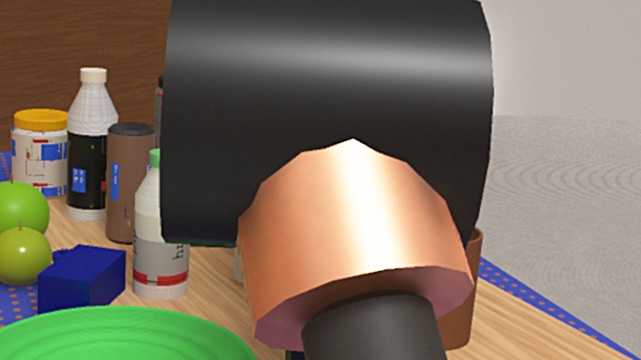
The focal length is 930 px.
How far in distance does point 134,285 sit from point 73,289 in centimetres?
9.0

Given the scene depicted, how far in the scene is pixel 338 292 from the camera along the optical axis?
26.5cm

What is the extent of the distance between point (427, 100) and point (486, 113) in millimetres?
18

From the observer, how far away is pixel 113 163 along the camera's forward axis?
103.9cm

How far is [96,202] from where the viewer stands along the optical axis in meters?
1.126

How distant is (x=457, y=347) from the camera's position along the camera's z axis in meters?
0.868

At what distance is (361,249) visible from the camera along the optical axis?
0.847 ft

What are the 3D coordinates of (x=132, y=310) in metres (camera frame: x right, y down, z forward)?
(-0.171, 0.118, 0.849)

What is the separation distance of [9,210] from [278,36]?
0.775 metres

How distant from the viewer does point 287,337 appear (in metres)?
0.291

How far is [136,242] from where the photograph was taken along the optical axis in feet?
3.005

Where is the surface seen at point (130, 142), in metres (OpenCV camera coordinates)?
(-0.210, -0.042, 1.028)

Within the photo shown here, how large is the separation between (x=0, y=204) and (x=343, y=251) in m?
0.800

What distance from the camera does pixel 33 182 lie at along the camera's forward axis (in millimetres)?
1184

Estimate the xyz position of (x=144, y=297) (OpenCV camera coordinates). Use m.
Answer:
(-0.173, 0.116, 0.922)

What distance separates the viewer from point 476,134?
0.905ft

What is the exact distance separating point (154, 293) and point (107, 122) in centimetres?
27.6
